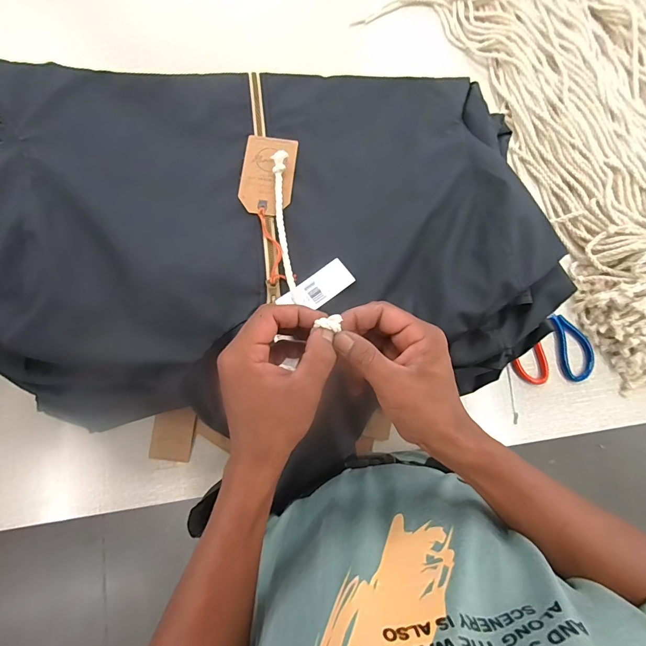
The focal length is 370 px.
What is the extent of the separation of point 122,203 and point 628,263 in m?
0.69

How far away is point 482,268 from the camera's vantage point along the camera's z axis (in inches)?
14.71

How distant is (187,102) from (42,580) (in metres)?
1.51

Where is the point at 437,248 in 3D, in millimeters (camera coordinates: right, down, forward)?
(123, -80, 396)

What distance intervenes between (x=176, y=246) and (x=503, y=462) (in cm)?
35.4

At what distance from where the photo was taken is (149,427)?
0.54 m

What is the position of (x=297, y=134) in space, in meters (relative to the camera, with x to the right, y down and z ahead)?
(-0.031, -0.223, 0.437)

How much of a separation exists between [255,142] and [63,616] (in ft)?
5.08

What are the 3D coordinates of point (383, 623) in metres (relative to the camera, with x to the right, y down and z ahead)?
(0.031, 0.153, 0.187)

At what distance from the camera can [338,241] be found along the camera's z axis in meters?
0.40

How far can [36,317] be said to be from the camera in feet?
1.14

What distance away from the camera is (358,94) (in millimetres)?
459

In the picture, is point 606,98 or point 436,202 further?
point 606,98

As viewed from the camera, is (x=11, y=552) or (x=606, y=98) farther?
(x=11, y=552)

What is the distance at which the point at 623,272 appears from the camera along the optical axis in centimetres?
54.9

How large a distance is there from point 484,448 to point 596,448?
1.30m

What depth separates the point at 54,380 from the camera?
0.41 meters

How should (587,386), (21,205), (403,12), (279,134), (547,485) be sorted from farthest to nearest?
(403,12) → (587,386) → (279,134) → (21,205) → (547,485)

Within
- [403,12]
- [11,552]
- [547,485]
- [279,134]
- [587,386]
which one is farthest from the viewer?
[11,552]

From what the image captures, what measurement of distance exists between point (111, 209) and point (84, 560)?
1.32 meters

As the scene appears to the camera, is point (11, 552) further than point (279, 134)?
Yes

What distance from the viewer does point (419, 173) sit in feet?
1.40

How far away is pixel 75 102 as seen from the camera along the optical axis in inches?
15.93
